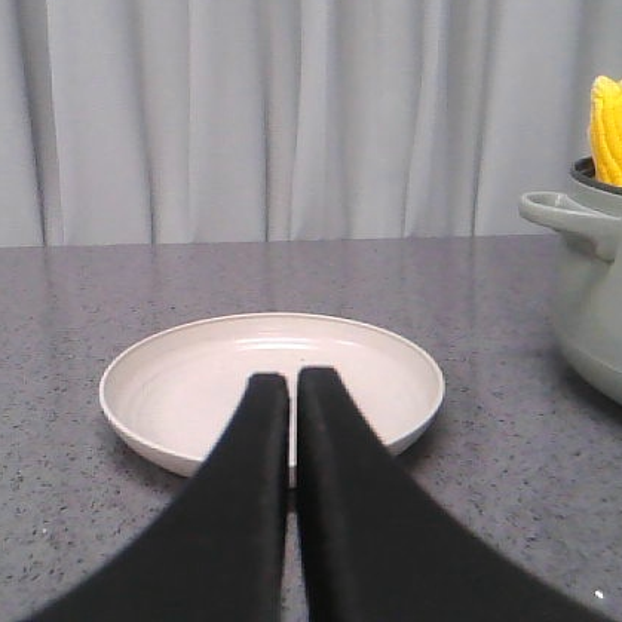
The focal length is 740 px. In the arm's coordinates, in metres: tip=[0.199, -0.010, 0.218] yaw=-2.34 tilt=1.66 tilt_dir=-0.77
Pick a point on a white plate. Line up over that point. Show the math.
White plate: at (172, 391)
Spot straight below the gripper: below the picture
Gap right in the picture: about -0.063 m
Gap up in the picture: about 0.291 m
Picture right, in the arm's axes = (cos(yaw), sin(yaw)) = (cos(-2.34), sin(-2.34)) = (-0.696, -0.718)
Picture up, in the arm's axes = (-sin(yaw), cos(yaw)) = (0.718, -0.696)
Move = gap right * picture right + gap up * picture up = -0.063 * (-0.696, -0.718) + 0.291 * (0.718, -0.696) = (0.253, -0.157) m
Goal = tip + move = (0.199, -0.010) + (0.253, -0.157) = (0.452, -0.167) m
Distance to move = sqrt(0.253^2 + (-0.157)^2) = 0.298 m
Lined up before moving (within 0.02 m)? 0.298 >= 0.02, so no
